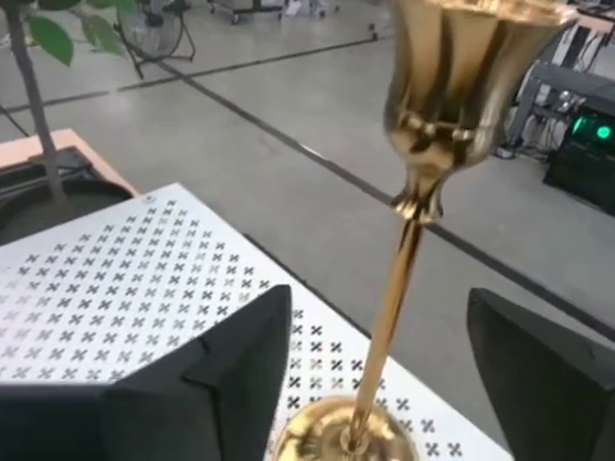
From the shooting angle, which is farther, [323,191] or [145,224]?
[323,191]

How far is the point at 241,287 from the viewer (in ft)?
0.885

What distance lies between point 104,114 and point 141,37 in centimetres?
101.9

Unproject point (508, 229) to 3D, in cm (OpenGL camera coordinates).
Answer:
(100.8, 0.3, -201.9)

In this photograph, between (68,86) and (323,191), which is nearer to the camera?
(323,191)

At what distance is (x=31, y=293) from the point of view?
0.259 meters

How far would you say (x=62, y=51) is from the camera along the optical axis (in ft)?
0.859

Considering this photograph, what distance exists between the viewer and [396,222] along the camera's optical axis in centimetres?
201.2

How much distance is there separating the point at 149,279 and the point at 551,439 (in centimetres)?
24.9

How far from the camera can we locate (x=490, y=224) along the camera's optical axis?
2.038 meters

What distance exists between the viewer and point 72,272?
27.3 centimetres

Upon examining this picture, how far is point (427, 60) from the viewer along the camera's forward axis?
0.270 feet

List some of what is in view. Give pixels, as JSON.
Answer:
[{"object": "gold holder", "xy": [424, 168]}]

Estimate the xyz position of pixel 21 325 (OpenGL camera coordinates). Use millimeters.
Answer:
(-156, -53, -241)

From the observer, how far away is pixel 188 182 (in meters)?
2.163

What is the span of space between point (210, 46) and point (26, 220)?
152.42 inches

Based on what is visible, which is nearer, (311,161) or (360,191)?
(360,191)

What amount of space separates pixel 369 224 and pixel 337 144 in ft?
2.601
